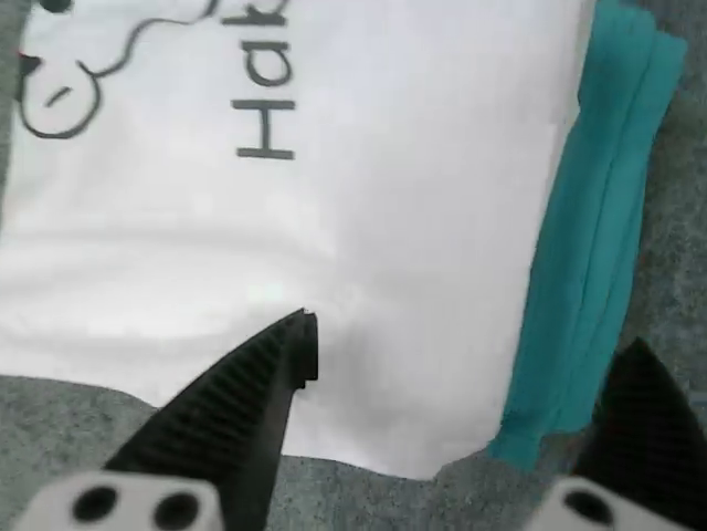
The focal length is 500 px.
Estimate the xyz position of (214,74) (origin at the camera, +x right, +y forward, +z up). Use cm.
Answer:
(-4.1, 15.5, 5.7)

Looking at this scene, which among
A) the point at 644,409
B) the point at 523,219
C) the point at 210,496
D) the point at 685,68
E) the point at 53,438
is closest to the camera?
the point at 210,496

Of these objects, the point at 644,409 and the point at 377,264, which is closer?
the point at 644,409

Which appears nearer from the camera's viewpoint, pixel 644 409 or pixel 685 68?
pixel 644 409

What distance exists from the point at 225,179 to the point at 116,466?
94 millimetres

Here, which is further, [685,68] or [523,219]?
[685,68]

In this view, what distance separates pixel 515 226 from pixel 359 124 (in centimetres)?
5.3

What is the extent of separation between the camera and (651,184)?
20.6cm

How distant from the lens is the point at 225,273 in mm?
155

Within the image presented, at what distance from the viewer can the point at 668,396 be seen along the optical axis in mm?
98

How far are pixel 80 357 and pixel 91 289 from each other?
0.02m

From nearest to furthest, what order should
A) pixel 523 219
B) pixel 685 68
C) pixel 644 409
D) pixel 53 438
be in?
pixel 644 409 → pixel 523 219 → pixel 685 68 → pixel 53 438

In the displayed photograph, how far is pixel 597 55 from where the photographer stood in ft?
0.50

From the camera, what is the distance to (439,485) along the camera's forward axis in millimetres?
231

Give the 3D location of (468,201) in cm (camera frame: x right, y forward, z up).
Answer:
(3.5, 14.3, 1.6)

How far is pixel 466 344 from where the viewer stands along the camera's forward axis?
0.474ft

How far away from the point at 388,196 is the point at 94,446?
0.19 m

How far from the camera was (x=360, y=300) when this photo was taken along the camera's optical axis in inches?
5.84

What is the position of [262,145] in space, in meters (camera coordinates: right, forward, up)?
(-0.026, 0.154, 0.035)

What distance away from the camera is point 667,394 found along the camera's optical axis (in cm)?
9.9

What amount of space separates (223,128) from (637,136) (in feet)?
0.42

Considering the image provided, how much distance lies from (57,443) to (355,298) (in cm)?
17.8

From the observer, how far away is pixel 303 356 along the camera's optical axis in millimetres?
125
